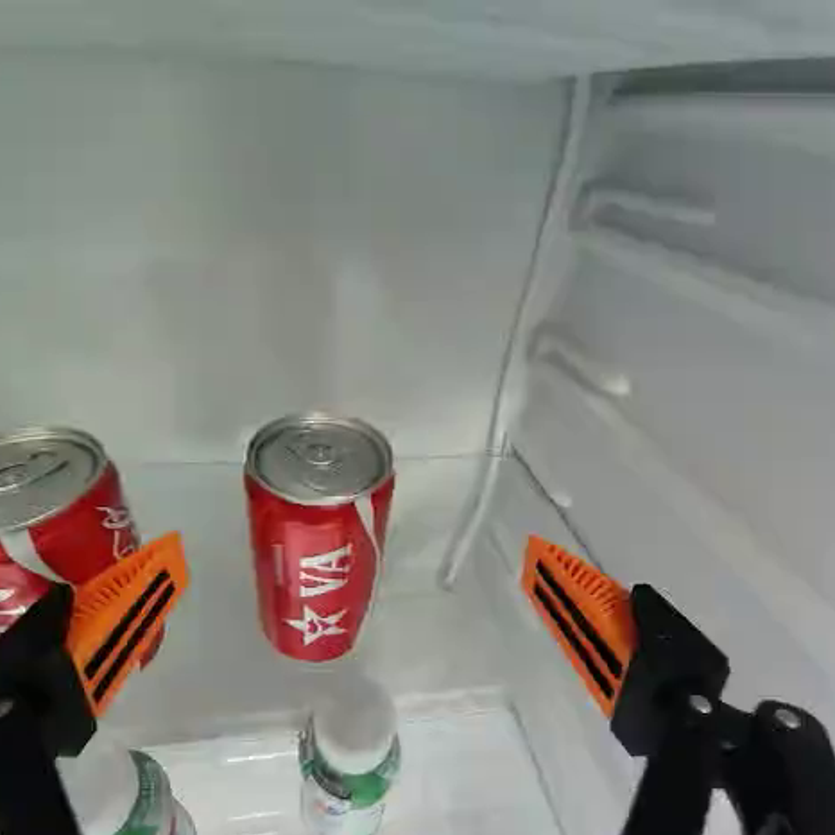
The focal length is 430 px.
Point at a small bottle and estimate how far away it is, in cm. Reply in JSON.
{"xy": [348, 742], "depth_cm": 20.1}
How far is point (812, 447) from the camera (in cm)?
14.8
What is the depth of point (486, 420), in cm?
35.0
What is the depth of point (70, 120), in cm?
21.5
